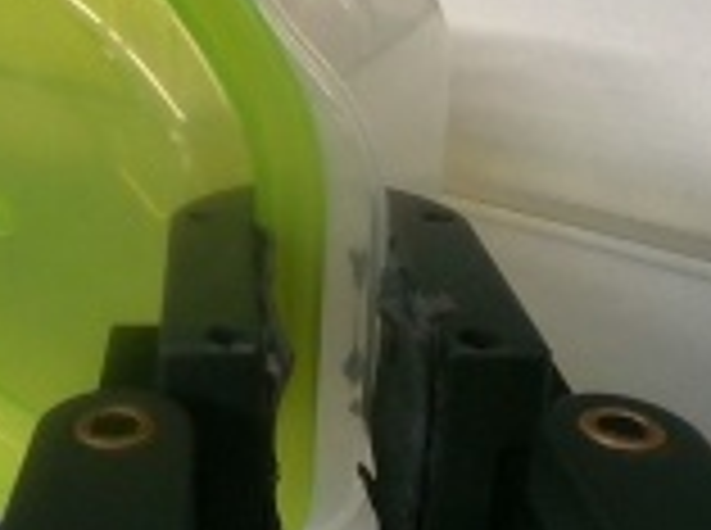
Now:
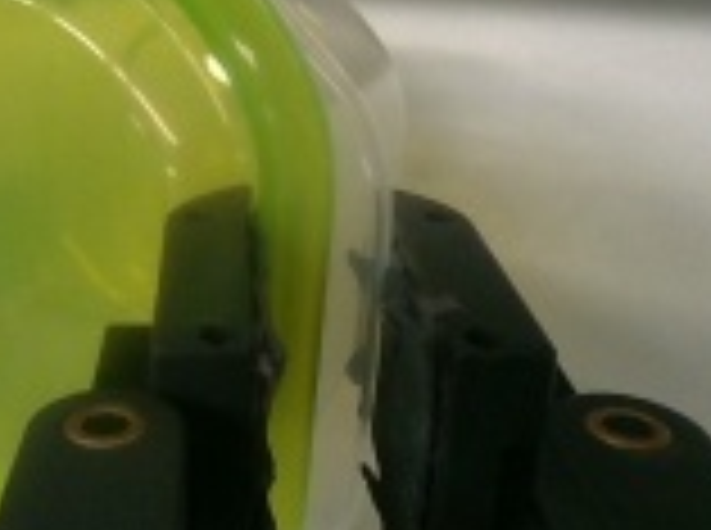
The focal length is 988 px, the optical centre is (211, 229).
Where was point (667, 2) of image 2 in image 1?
out of view
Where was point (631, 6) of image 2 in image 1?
out of view
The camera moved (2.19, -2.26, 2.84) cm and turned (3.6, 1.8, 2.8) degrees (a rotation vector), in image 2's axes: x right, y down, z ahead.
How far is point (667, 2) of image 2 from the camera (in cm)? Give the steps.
In image 1: out of view, so can't triangulate
Depth ≈ 17.5 cm
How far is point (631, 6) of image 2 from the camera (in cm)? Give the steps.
In image 1: out of view, so can't triangulate
Depth ≈ 17.8 cm
